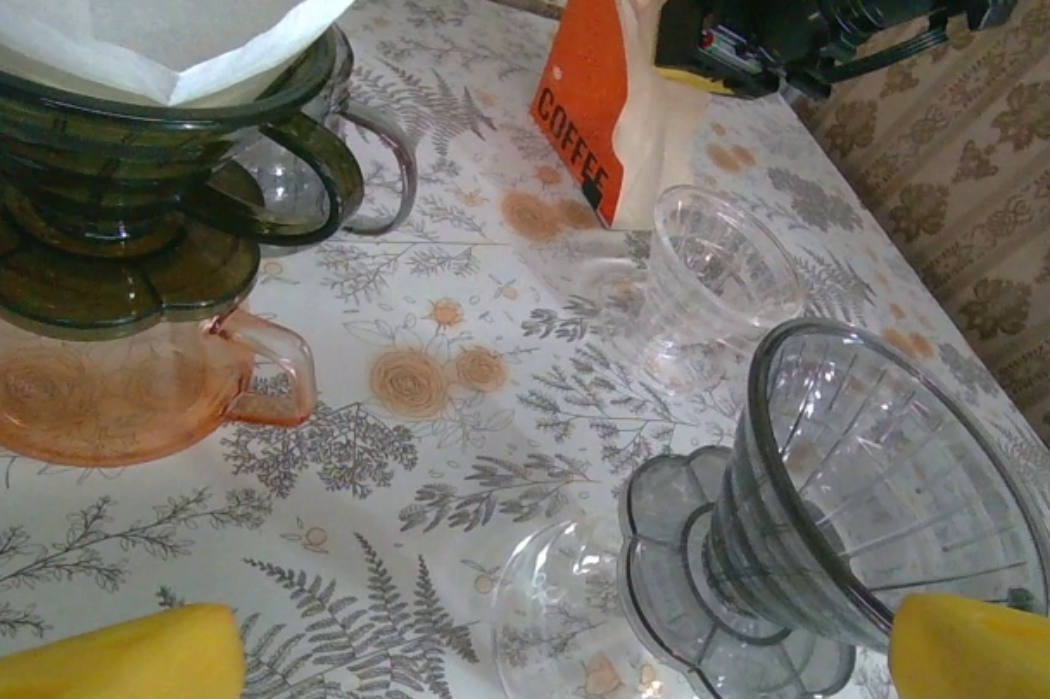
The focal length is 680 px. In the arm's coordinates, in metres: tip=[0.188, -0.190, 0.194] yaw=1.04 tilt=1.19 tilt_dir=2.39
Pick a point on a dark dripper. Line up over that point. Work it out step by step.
Dark dripper: at (147, 157)
Going straight down, the gripper lands: below the image
Offset right in the image ≈ -0.087 m
Offset up in the image ≈ 0.104 m
Image right, in the arm's axes = (cos(yaw), sin(yaw)) = (cos(1.04), sin(1.04)) = (0.506, 0.862)
Image up, in the arm's axes = (-sin(yaw), cos(yaw)) = (-0.862, 0.506)
Move = offset right · image right + offset up · image up = -0.087 · (0.506, 0.862) + 0.104 · (-0.862, 0.506) = (-0.134, -0.022) m
Goal = tip + move = (0.188, -0.190) + (-0.134, -0.022) = (0.054, -0.212) m
Length of the move = √((-0.134)² + (-0.022)²) = 0.136 m
Already lined up (within 0.02 m)? 0.136 ≥ 0.02, so no
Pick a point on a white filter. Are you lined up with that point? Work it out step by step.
White filter: at (168, 30)
Going straight down, the gripper lands: below the image
Offset right in the image ≈ -0.100 m
Offset up in the image ≈ 0.156 m
Image right, in the arm's axes = (cos(yaw), sin(yaw)) = (cos(1.04), sin(1.04)) = (0.506, 0.862)
Image up, in the arm's axes = (-sin(yaw), cos(yaw)) = (-0.862, 0.506)
Move = offset right · image right + offset up · image up = -0.100 · (0.506, 0.862) + 0.156 · (-0.862, 0.506) = (-0.185, -0.007) m
Goal = tip + move = (0.188, -0.190) + (-0.185, -0.007) = (0.003, -0.197) m
Length of the move = √((-0.185)² + (-0.007)²) = 0.185 m
Lined up (within 0.02 m)? 0.185 ≥ 0.02, so no
